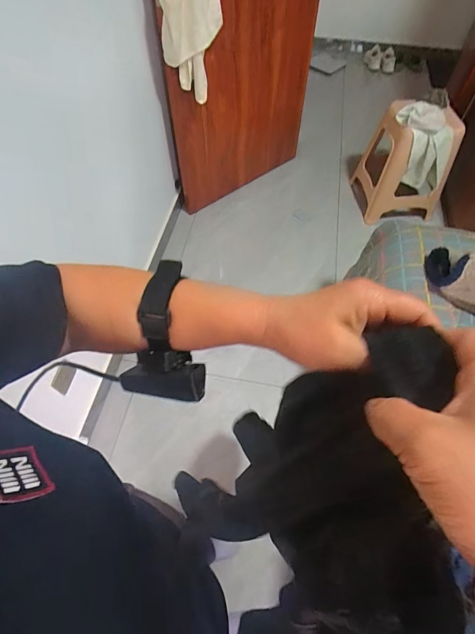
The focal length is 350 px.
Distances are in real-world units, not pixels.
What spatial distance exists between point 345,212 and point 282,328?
70.44 inches

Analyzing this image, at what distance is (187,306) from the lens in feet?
0.917

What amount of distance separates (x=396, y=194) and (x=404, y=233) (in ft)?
2.368

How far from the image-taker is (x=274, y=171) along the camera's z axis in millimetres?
1992

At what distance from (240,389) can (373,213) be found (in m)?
1.110

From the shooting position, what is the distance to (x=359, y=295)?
0.768ft

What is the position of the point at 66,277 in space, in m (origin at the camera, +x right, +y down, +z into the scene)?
(-0.144, -0.034, 0.299)

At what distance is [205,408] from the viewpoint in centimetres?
132.5

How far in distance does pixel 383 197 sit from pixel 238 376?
1.095 metres

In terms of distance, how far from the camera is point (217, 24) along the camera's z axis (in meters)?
1.174

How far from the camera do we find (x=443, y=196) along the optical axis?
1689mm

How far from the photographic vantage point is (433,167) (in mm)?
1530

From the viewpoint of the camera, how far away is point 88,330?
12.18 inches

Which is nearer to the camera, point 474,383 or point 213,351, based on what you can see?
point 474,383

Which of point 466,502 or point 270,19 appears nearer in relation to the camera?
point 466,502

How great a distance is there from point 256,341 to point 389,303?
101 millimetres

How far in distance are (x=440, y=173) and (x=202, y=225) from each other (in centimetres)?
115.0

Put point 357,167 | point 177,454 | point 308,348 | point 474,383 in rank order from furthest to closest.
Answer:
point 357,167
point 177,454
point 308,348
point 474,383

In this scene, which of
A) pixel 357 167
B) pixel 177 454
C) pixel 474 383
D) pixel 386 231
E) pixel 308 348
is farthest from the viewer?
pixel 357 167

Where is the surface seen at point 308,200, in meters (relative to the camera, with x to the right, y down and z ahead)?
(0.383, -0.629, 1.909)

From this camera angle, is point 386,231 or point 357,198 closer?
point 386,231

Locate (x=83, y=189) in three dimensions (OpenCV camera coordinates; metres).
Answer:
(-0.289, -0.239, 0.663)

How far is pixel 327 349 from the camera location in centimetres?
23.1
